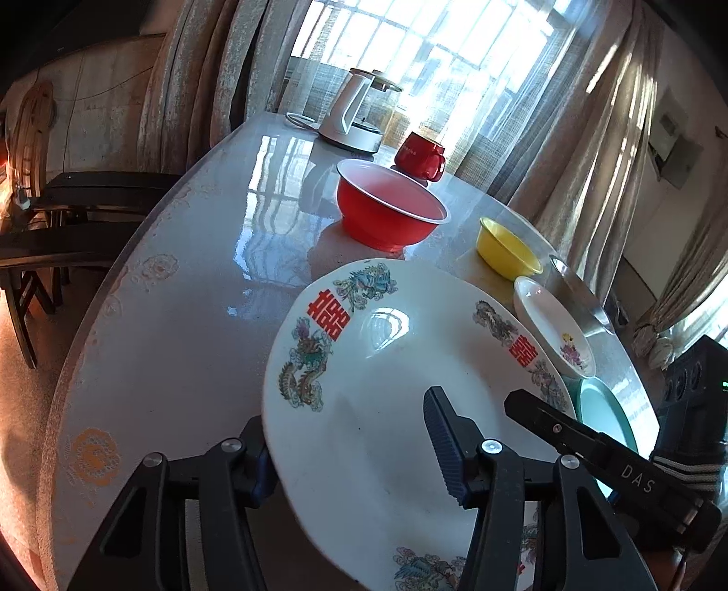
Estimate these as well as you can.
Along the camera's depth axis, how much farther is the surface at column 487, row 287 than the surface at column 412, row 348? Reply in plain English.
My estimate is 0.132 meters.
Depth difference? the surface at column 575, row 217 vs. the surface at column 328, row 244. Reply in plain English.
0.632 meters farther.
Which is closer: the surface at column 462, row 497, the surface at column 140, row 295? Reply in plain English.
The surface at column 462, row 497, I think.
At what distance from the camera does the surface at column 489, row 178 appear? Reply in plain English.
1.017 meters, roughly.
